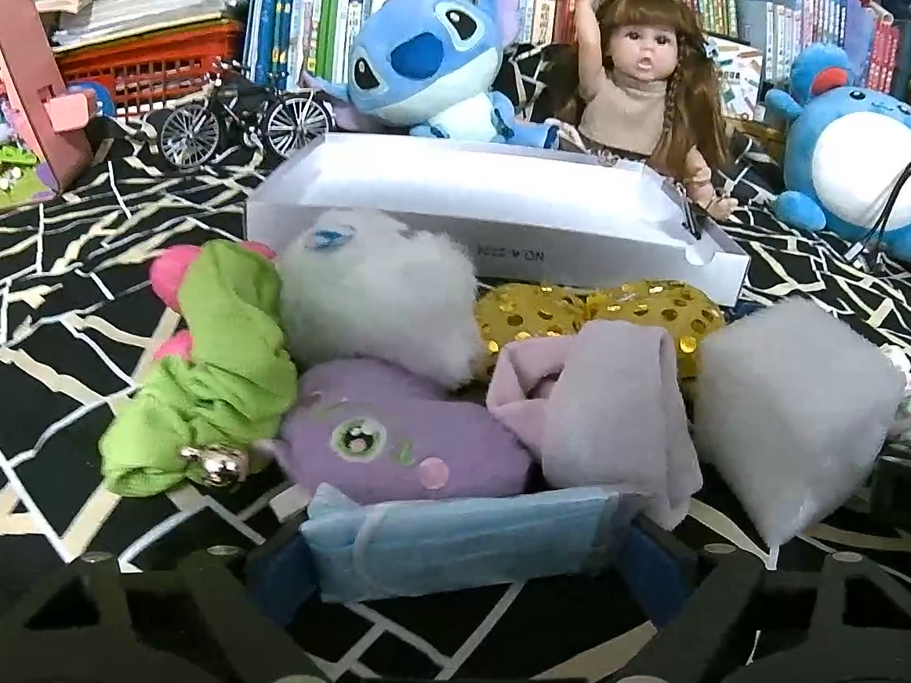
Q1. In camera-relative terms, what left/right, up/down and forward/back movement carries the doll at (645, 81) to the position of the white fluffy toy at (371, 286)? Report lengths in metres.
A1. left: 0.196 m, down: 0.259 m, back: 0.324 m

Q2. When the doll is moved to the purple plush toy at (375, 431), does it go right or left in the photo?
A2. left

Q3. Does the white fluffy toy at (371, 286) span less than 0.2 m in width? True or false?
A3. true

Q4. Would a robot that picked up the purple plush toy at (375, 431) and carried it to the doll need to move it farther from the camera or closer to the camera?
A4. farther

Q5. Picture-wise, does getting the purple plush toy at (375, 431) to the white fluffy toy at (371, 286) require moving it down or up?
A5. up

